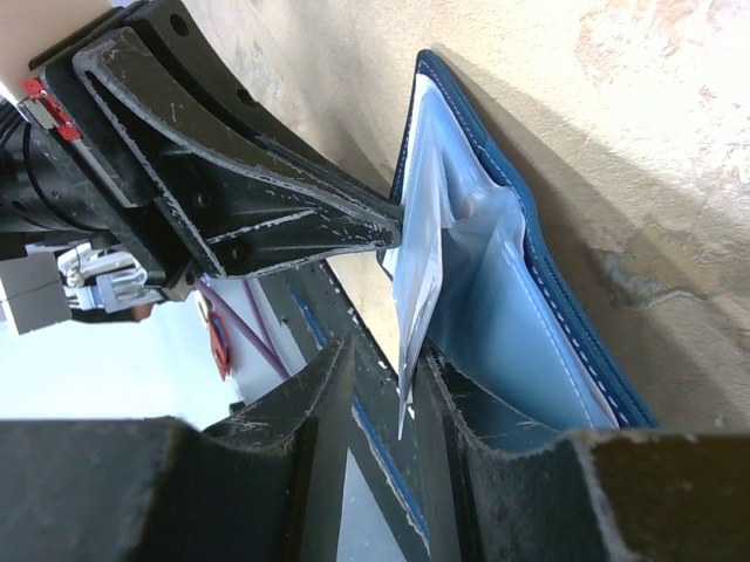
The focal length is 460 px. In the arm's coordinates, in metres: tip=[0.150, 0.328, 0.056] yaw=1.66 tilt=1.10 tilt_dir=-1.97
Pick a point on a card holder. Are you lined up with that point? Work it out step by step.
Card holder: at (481, 289)
Going straight down, the gripper lands at: (485, 311)
Gap right in the image ≈ 0.017 m
Gap up in the image ≈ 0.021 m
Image right, in the arm's axes = (cos(yaw), sin(yaw)) = (cos(1.66), sin(1.66)) = (-0.089, 0.996)
Image up, in the arm's axes = (-sin(yaw), cos(yaw)) = (-0.996, -0.089)
Move = gap right × image right + gap up × image up = 0.017 × (-0.089, 0.996) + 0.021 × (-0.996, -0.089) = (-0.022, 0.015) m
New position = tip + move = (0.150, 0.328) + (-0.022, 0.015) = (0.128, 0.343) m
Length of the move = √((-0.022)² + 0.015²) = 0.027 m
Lined up (within 0.02 m)? 0.027 ≥ 0.02, so no
